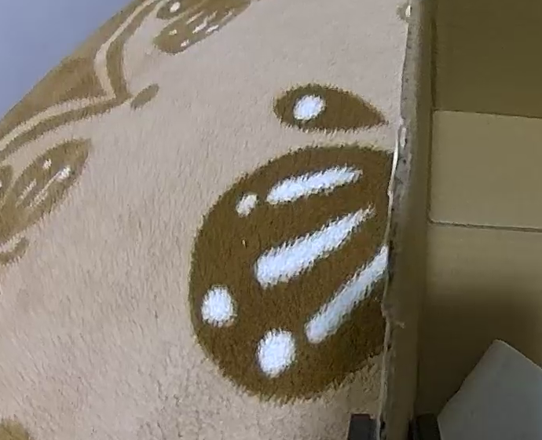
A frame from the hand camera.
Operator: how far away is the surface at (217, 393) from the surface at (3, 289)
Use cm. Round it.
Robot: 17 centimetres
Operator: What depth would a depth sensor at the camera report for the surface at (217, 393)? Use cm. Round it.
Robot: 19 centimetres
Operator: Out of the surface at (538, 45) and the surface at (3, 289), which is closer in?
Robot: The surface at (538, 45)
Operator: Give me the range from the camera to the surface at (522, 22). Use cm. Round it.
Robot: 17 centimetres
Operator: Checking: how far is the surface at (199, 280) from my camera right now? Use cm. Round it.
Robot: 22 centimetres
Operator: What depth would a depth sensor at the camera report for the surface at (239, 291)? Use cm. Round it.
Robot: 21 centimetres
